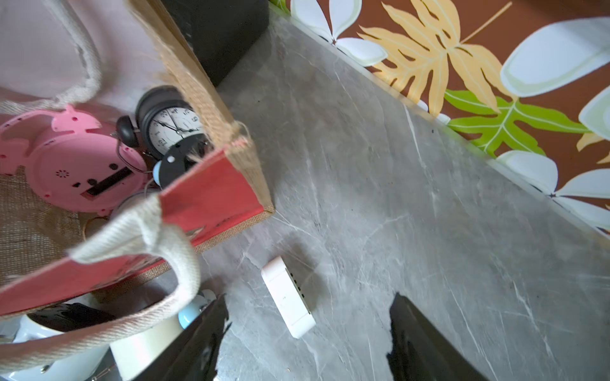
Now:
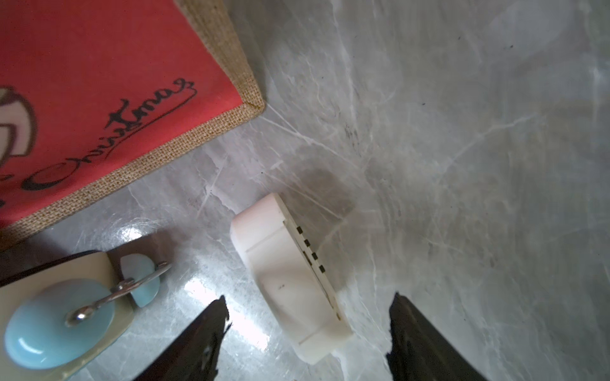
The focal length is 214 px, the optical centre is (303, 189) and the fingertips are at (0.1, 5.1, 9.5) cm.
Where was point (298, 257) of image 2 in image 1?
[292, 286]
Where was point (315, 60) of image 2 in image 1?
[299, 189]
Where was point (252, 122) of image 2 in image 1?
[267, 219]
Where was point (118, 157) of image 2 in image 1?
[201, 238]
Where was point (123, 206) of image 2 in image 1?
[199, 263]
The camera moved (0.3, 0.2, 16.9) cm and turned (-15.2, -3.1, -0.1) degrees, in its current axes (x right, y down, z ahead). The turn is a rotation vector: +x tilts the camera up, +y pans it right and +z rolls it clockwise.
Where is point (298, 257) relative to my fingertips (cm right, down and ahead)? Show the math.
In image 1: (292, 286)
Lens distortion: small, but non-square pixels can throw off triangulation
Depth ≈ 11.2 cm
Right of the camera ≈ -0.2 cm
Down from the camera ≈ 3.3 cm
Offset = (right, down, depth) − fingertips = (-0.2, 3.3, 11.2) − (0.1, 5.1, 9.5) = (-0.3, -1.8, 1.7) cm
Between the fingers? no
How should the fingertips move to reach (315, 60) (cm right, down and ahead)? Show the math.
In image 1: (299, 189)
Lens distortion: small, but non-square pixels can throw off triangulation
Depth ≈ 16.7 cm
Right of the camera ≈ 0.9 cm
Down from the camera ≈ -9.4 cm
Offset = (right, down, depth) − fingertips = (0.9, -9.4, 16.7) − (0.1, 5.1, 9.5) = (0.8, -14.5, 7.2) cm
Between the fingers? no
